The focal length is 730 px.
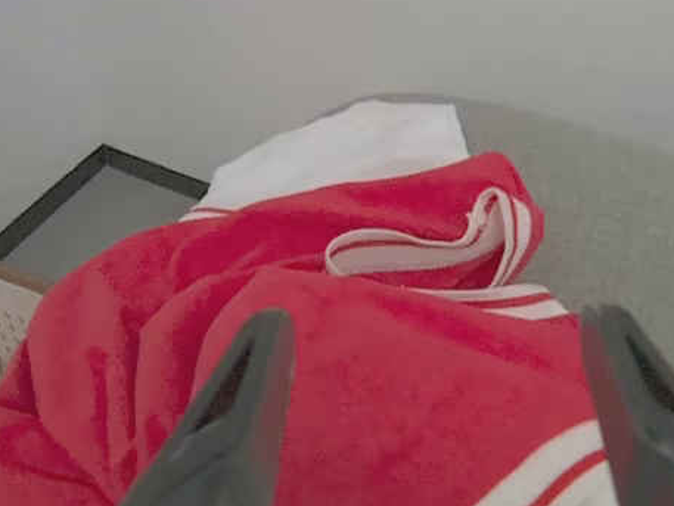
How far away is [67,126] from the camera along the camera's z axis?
2.730 feet

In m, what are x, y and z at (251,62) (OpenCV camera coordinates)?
(-0.075, -0.168, 0.648)

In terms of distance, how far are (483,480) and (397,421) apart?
27mm

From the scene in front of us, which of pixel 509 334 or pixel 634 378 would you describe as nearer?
pixel 634 378

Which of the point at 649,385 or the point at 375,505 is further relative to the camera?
the point at 375,505

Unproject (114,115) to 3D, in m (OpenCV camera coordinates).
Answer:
(-0.239, -0.150, 0.820)

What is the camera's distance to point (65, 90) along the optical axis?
0.81m

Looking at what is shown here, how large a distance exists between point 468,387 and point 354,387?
1.22 inches

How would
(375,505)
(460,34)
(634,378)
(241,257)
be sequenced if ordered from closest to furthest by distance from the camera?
(634,378) → (375,505) → (241,257) → (460,34)

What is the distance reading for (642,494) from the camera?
0.252ft

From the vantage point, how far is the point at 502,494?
0.578 ft

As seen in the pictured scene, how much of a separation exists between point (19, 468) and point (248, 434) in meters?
0.19

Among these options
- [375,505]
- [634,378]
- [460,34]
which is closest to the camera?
[634,378]

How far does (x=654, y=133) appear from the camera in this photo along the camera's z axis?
0.48 m

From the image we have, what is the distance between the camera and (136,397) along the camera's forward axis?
0.22 meters

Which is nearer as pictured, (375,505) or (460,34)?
(375,505)

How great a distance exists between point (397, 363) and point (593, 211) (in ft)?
0.58

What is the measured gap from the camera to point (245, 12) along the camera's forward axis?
61.1 cm

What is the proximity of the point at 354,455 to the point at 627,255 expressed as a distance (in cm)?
18.6

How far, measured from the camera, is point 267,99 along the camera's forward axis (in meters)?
0.67

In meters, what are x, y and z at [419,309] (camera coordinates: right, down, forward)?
(0.025, 0.017, 0.221)

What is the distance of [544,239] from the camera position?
1.059 ft

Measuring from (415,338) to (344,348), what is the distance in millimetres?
21
